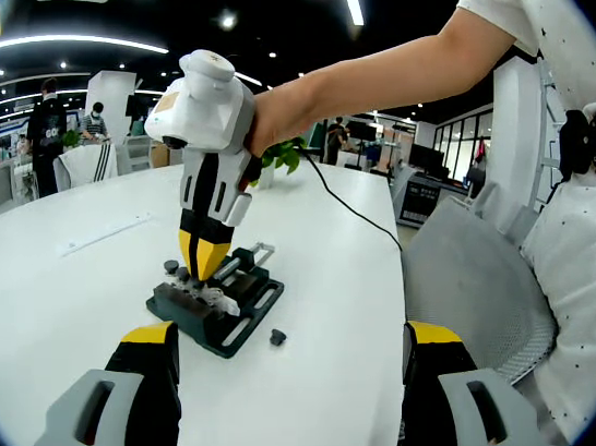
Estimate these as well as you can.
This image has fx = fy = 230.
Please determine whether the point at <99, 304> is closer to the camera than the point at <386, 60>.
no
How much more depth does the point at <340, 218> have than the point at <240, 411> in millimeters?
Close to 528 mm.
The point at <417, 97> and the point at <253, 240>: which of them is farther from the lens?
That's the point at <253, 240>.
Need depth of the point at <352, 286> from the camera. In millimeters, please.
The camera is 364 mm from the point at <352, 286>.
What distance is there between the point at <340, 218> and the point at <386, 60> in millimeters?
That's roughly 530 mm.
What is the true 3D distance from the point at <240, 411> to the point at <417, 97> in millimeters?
roughly 341 mm
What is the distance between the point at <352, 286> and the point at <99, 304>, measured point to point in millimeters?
About 388 mm apart.
